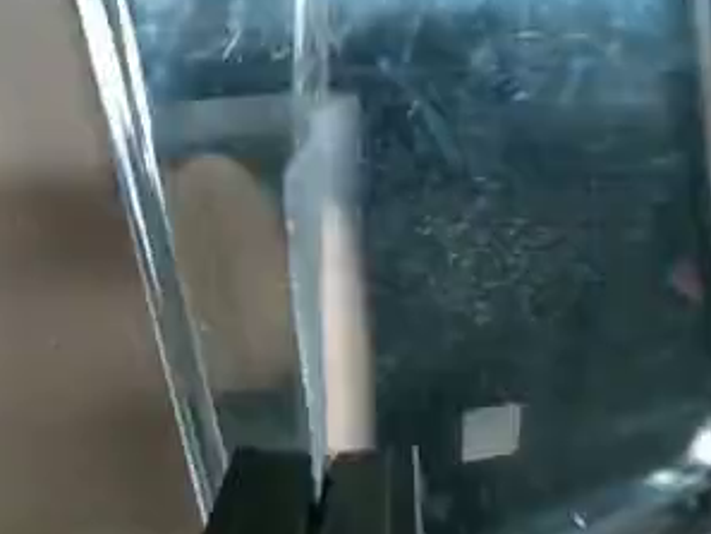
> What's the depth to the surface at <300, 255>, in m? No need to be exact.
0.27 meters
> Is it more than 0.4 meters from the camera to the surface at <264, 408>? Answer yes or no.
no
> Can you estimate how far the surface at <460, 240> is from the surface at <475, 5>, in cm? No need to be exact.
7 centimeters
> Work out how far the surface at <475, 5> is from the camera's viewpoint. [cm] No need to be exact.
27 centimeters
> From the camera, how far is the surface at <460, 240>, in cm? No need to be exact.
28 centimeters
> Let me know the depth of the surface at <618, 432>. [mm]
317 millimeters
